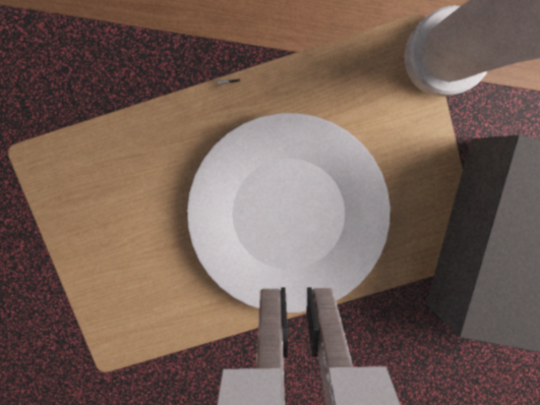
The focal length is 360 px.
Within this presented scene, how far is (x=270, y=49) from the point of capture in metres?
0.400

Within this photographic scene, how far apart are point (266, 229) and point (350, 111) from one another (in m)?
0.167

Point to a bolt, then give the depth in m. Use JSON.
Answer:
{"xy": [228, 81], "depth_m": 0.401}

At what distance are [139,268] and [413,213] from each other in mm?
336

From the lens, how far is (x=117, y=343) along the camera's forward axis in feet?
1.479

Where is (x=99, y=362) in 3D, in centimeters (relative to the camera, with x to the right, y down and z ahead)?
(-21.5, 20.2, 45.5)

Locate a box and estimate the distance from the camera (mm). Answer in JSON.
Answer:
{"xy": [523, 244], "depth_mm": 341}

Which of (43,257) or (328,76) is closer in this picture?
(328,76)

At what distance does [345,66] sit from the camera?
401mm

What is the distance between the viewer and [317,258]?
427 millimetres

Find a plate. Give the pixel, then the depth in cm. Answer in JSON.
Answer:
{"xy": [288, 210], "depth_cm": 42.0}

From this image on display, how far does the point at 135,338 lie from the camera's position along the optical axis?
0.449 meters

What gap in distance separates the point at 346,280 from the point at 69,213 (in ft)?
1.105

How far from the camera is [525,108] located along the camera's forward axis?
403mm

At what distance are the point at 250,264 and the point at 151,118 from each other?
0.668 feet

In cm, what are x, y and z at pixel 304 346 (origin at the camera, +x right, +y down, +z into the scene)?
(4.4, 18.1, 44.7)

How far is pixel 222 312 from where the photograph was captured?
443mm

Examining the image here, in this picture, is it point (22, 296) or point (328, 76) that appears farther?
point (22, 296)

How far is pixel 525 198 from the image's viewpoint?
1.099 ft
